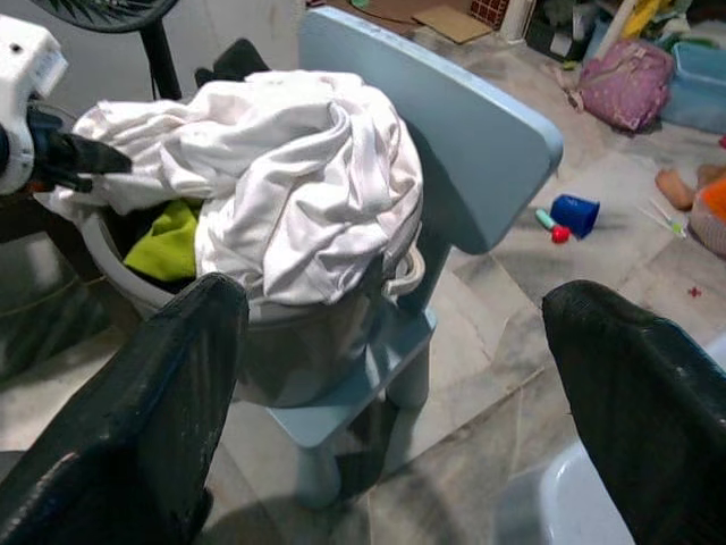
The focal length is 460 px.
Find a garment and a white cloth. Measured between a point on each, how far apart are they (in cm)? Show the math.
Garment: at (162, 254), depth ≈ 40.2 cm
White cloth: at (301, 159), depth ≈ 37.7 cm
Difference across the image ≈ 14.6 cm
Depth difference = 40.2 - 37.7 = 2.5 cm
Total distance = √(difference across the image² + depth difference²) = √(14.6² + 2.5²) = 14.8 cm
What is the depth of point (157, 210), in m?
0.44
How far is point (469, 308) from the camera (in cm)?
112.8
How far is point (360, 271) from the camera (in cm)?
38.6
